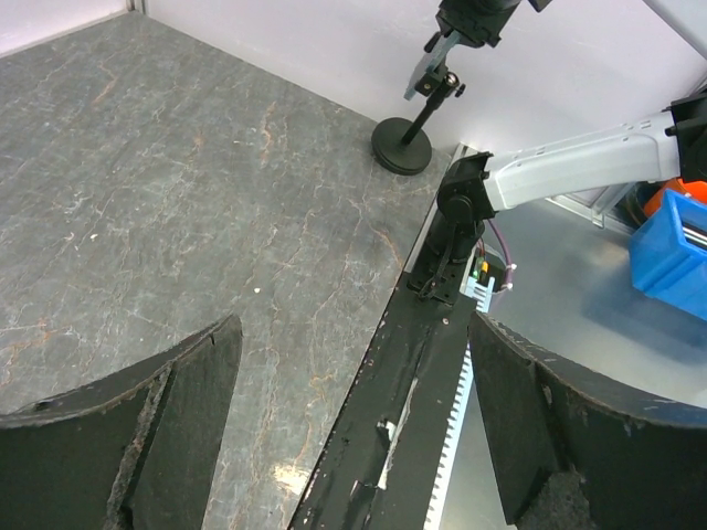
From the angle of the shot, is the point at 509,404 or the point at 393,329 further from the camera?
the point at 393,329

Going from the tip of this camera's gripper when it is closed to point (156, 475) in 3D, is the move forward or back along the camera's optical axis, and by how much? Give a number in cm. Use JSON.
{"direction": "back", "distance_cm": 6.3}

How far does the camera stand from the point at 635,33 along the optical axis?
0.64 metres

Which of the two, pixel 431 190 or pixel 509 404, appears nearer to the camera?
pixel 509 404

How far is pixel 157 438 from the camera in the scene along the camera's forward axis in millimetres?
87

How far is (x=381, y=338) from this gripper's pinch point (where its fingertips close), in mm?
383

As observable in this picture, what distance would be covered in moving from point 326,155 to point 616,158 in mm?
434

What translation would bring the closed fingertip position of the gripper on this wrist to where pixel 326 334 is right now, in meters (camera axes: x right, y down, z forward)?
(-0.038, 0.061, 0.361)

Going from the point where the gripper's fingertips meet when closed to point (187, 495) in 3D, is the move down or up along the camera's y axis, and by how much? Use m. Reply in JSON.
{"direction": "down", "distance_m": 0.035}

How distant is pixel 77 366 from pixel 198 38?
75.3 centimetres

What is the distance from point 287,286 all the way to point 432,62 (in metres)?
0.35

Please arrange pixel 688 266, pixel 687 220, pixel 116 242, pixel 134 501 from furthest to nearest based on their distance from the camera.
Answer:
pixel 687 220
pixel 688 266
pixel 116 242
pixel 134 501

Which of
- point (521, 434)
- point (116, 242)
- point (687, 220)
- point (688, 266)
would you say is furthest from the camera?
point (687, 220)

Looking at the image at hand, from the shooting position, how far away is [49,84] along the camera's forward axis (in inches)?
25.78

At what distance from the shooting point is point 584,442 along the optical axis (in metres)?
0.07

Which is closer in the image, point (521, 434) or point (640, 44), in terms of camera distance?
point (521, 434)

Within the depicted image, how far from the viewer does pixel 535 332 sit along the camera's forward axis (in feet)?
1.96

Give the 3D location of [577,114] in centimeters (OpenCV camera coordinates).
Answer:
(37.8, -26.6, 74.7)

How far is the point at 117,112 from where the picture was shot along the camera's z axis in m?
0.66

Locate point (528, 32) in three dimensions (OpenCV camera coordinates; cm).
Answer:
(27.1, -37.6, 68.9)

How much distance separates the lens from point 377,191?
2.290 ft

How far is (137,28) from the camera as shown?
819mm

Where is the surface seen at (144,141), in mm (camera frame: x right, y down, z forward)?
(-317, -184, 631)

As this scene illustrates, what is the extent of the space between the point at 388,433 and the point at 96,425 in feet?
1.38

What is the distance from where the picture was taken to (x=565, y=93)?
0.73 meters

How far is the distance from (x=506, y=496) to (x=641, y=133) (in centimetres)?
44.5

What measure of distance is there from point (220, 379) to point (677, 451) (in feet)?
0.36
